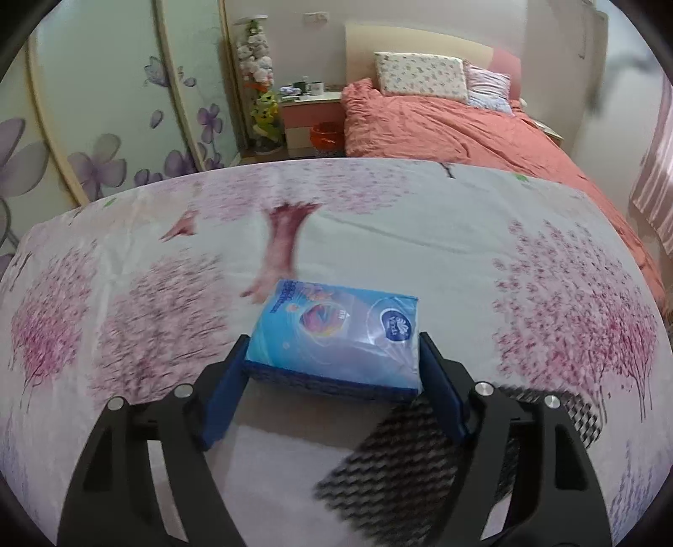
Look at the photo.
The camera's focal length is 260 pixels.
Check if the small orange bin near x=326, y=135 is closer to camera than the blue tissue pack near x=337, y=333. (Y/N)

N.

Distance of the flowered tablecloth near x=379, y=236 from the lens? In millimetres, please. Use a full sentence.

The camera is separated from the flowered tablecloth near x=379, y=236 by 182 millimetres.

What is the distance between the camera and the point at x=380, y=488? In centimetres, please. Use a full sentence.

The camera is separated from the point at x=380, y=488 by 8.4 centimetres.

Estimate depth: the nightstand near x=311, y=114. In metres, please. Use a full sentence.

The distance between the lens and the nightstand near x=311, y=114 is 1.481 metres.

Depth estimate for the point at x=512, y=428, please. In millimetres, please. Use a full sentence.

The distance between the lens and the point at x=512, y=428 is 55 millimetres.

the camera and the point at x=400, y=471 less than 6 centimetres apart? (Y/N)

N.

